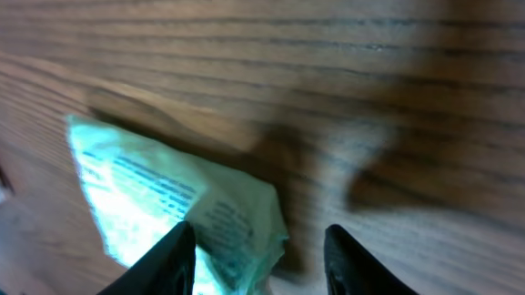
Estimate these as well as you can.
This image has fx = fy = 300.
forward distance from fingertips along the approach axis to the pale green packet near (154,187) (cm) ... 1.6
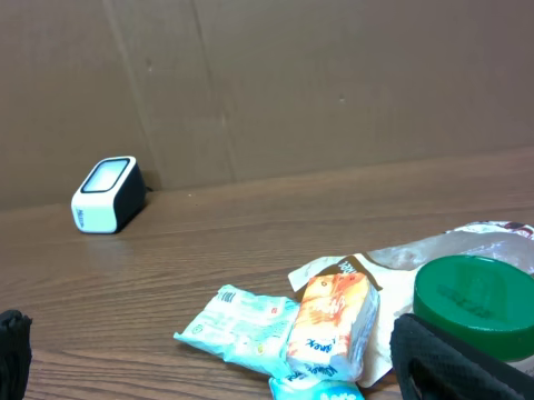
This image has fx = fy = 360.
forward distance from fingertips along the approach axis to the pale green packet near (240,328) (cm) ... 16.3
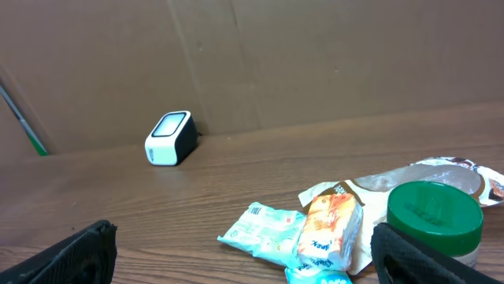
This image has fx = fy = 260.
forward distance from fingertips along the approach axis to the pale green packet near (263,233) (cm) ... 16.2
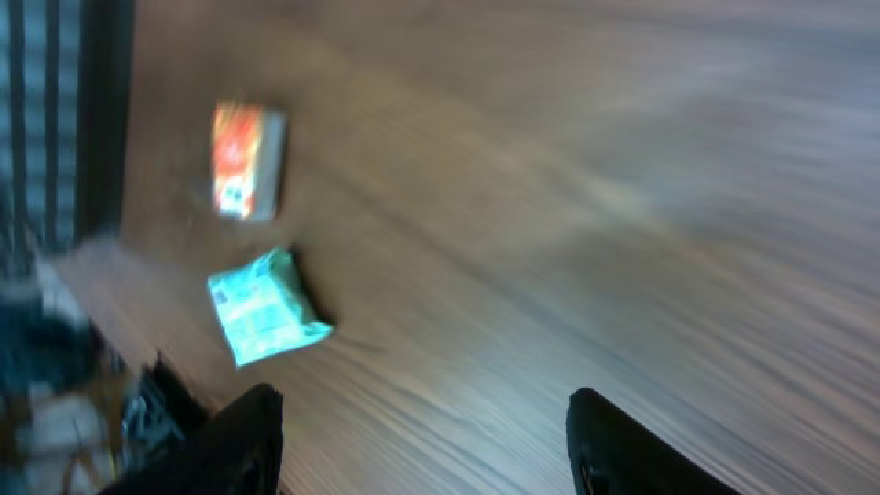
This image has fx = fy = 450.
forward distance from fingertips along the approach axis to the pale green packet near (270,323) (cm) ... 19.8
